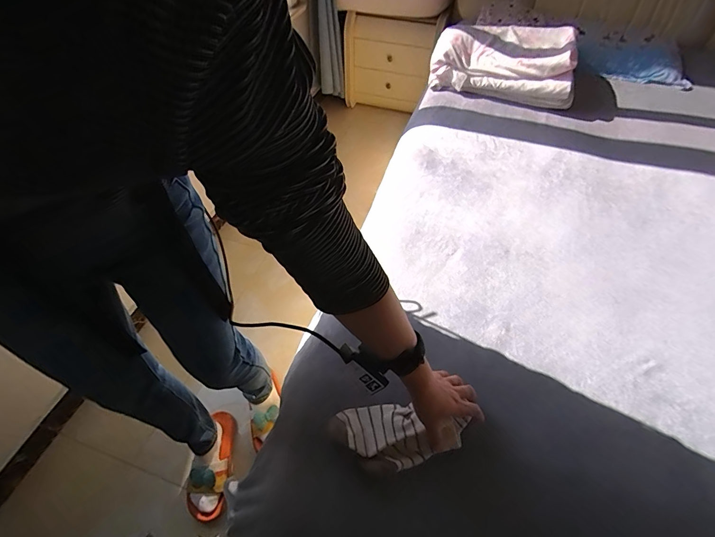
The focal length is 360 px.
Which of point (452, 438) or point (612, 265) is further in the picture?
point (612, 265)

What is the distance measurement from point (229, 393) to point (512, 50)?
1.524 m

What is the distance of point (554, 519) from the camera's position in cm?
62.6

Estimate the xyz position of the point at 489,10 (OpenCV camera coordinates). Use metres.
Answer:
(0.584, -1.140, 1.586)

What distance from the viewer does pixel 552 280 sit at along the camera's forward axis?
2.556 feet

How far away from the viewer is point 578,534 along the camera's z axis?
60.6 centimetres

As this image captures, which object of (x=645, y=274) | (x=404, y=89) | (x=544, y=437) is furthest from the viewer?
(x=404, y=89)

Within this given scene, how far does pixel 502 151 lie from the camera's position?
3.591 ft

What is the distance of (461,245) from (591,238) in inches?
12.52

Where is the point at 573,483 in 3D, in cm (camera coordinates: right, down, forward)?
(36.3, 36.1, 60.1)

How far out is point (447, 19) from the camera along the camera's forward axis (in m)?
1.778

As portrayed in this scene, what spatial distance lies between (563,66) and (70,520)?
1900mm

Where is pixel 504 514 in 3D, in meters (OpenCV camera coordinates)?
(0.282, 0.471, 0.687)

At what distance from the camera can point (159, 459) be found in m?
1.036

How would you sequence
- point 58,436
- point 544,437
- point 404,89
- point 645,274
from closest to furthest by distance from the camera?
1. point 544,437
2. point 645,274
3. point 58,436
4. point 404,89

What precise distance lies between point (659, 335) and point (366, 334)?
25.21 inches

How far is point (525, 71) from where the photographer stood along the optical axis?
118.5 cm

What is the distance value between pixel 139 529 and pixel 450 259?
40.37 inches

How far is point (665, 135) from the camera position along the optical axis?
116.1cm

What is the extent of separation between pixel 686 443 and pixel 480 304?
377 mm

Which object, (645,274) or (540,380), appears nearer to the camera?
(540,380)

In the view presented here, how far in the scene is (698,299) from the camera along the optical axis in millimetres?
744
